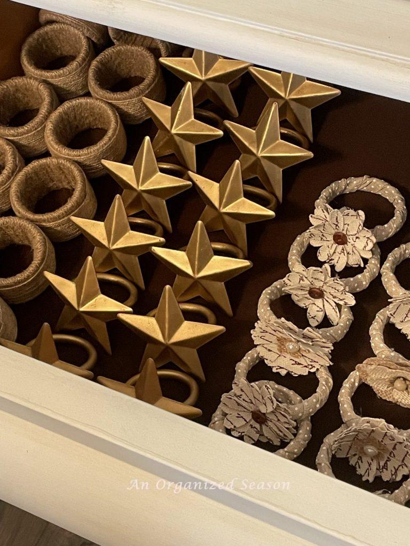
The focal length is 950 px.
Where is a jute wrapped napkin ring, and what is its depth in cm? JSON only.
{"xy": [48, 183], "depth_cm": 64.9}
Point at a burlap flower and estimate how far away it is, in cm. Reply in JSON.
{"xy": [291, 346], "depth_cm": 54.9}
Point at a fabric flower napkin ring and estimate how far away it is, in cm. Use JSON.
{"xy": [269, 410], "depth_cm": 53.3}
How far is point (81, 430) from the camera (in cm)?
45.0
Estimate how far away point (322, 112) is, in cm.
68.1
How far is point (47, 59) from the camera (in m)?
0.72
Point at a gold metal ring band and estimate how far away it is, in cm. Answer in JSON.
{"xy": [179, 378], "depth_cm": 57.1}
